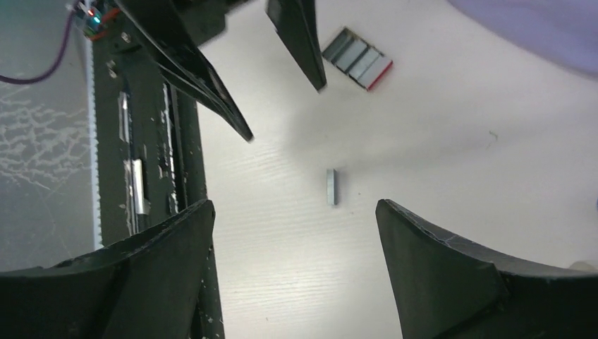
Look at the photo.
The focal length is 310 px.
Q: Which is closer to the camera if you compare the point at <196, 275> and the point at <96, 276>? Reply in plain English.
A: The point at <96, 276>.
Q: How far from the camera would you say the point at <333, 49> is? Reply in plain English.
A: The point at <333, 49> sits about 0.332 metres away.
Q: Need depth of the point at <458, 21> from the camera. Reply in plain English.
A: I'd estimate 0.310 metres.
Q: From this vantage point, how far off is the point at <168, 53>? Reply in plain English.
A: 0.166 metres from the camera.
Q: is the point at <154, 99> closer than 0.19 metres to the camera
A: no
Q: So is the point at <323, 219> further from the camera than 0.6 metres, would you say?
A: no
